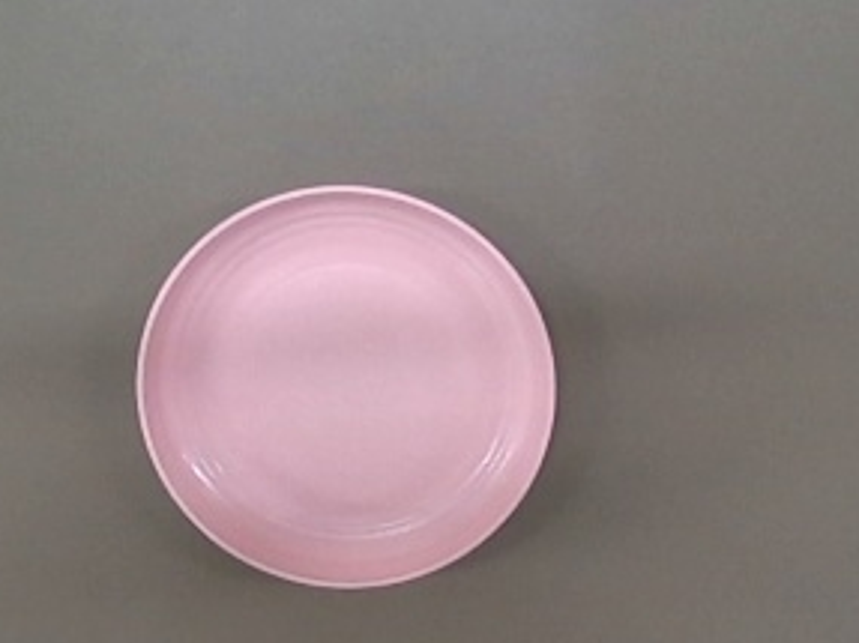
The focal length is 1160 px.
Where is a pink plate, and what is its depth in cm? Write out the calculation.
Location: (345, 378)
Endpoints: (139, 387), (552, 387)
Span in the image = 552 - 139 = 413 px
True span ≈ 19.7 cm
Distance = focal length · true span / span in the image = 1160 · 19.7 / 413 = 55.3 cm
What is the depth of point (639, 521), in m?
0.60
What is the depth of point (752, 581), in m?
0.60
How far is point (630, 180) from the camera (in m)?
0.55
